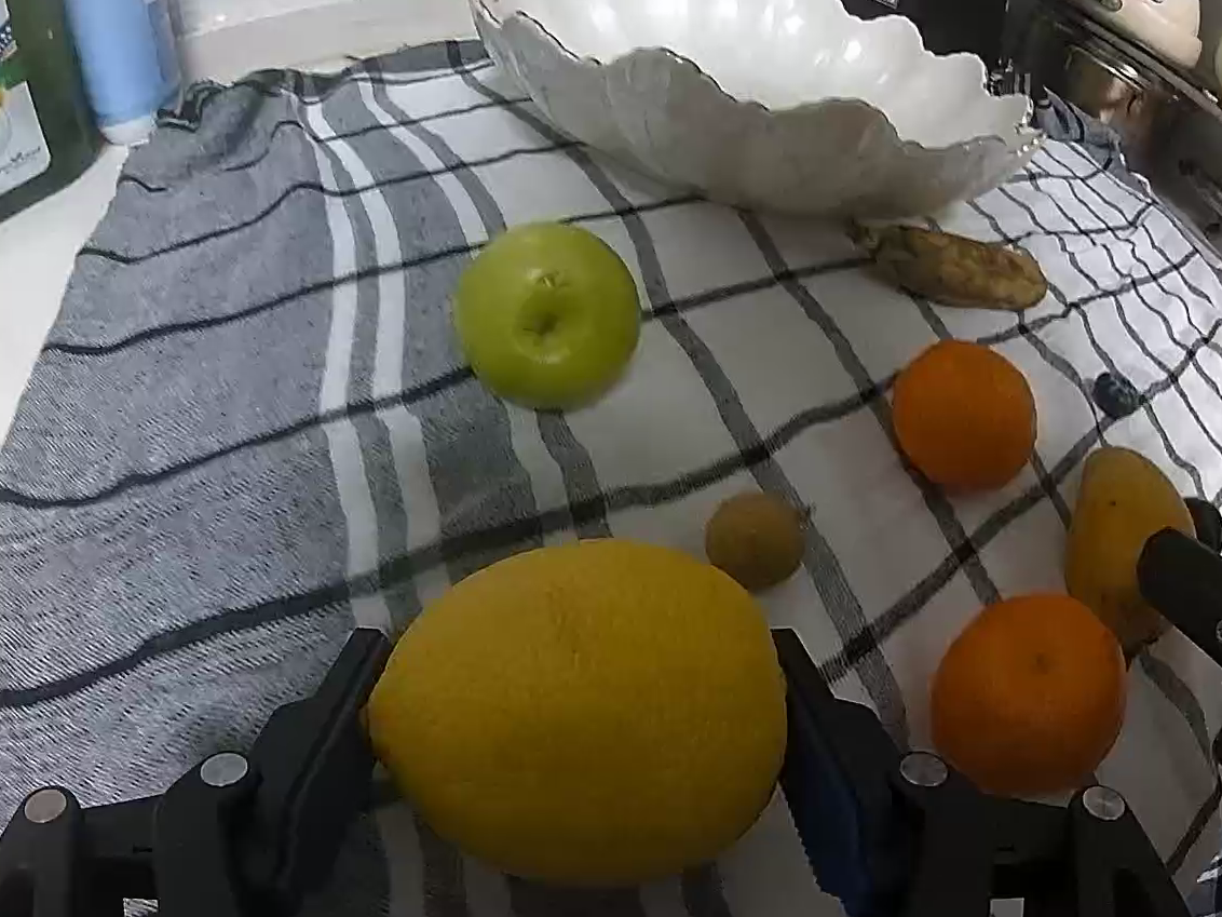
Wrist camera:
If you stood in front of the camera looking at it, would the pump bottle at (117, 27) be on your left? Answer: no
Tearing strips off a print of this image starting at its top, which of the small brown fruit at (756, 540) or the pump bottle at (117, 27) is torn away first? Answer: the pump bottle
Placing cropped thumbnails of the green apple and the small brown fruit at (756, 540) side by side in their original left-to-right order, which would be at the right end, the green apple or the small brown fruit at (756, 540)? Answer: the small brown fruit
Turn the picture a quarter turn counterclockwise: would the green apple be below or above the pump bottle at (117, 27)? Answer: above
